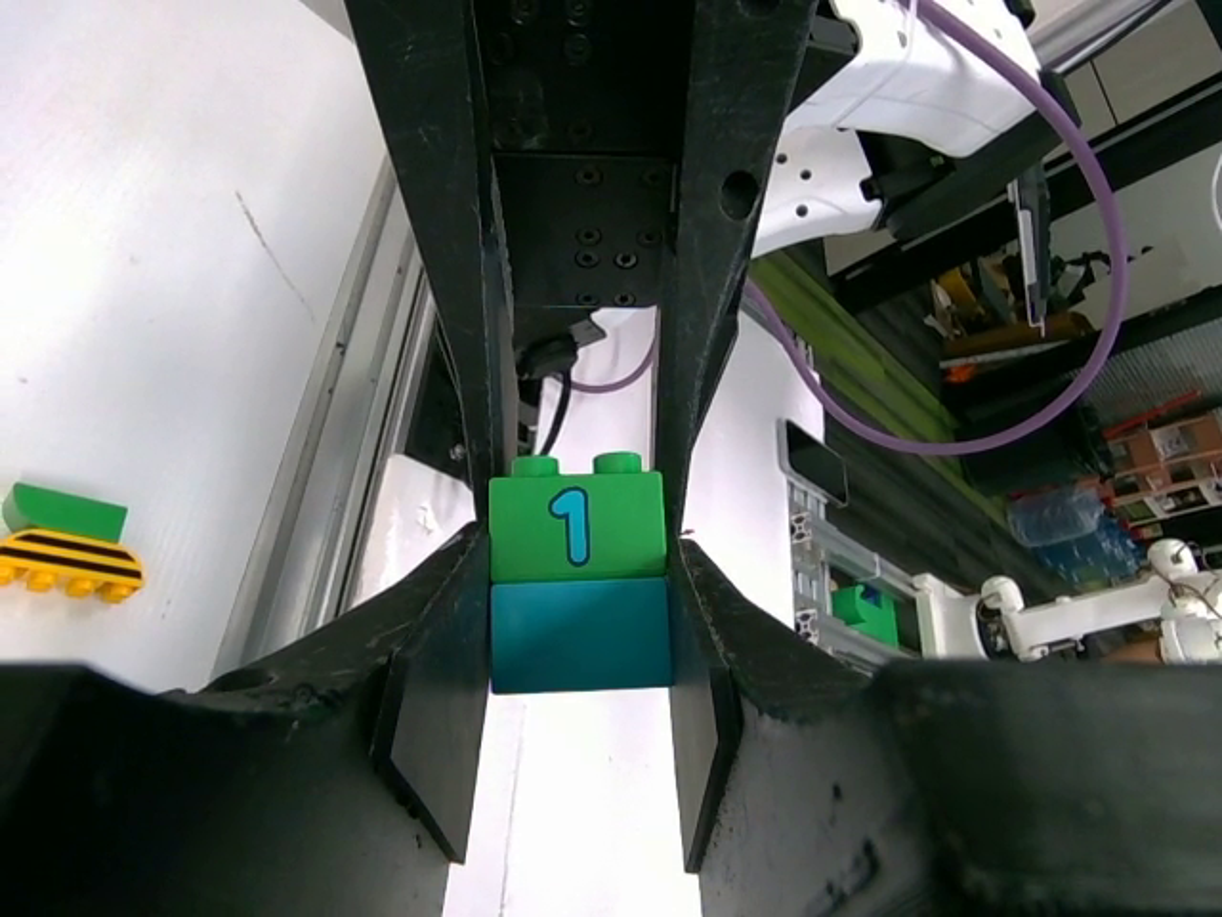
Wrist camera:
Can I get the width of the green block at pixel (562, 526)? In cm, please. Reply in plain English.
Best guess: 1.9 cm.

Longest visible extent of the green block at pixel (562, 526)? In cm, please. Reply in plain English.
I'd put the green block at pixel (562, 526) at 3.2 cm.

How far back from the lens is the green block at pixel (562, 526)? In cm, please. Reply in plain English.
The camera is 13.7 cm from the green block at pixel (562, 526).

